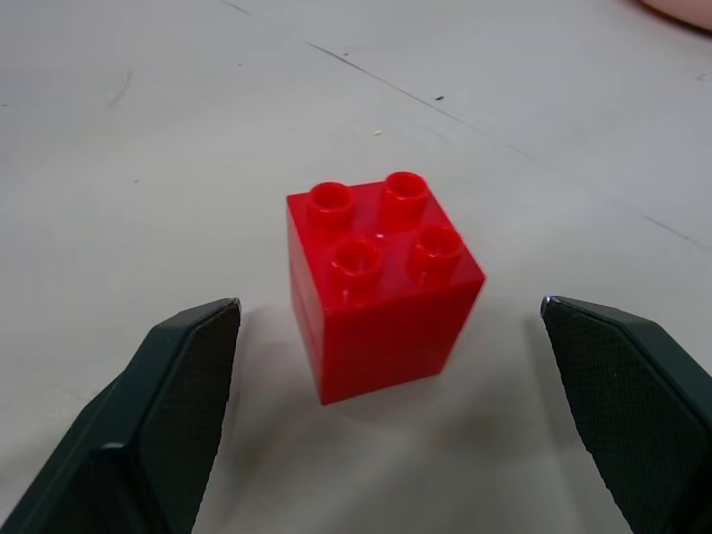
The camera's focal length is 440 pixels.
* **the red cube depth (from camera):** 3.0 inches
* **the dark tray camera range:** Can't see any dark tray
* **viewer distance to the spot at (523, 307):** 4.4 inches
* **the spot at (316, 467) depth (from camera):** 3.4 inches
